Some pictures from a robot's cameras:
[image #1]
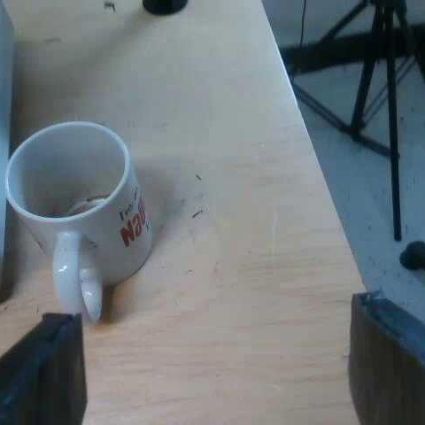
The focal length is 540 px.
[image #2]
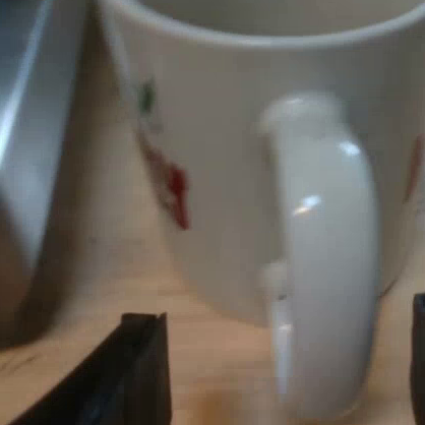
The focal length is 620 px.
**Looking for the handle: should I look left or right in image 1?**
left

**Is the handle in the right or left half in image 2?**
right

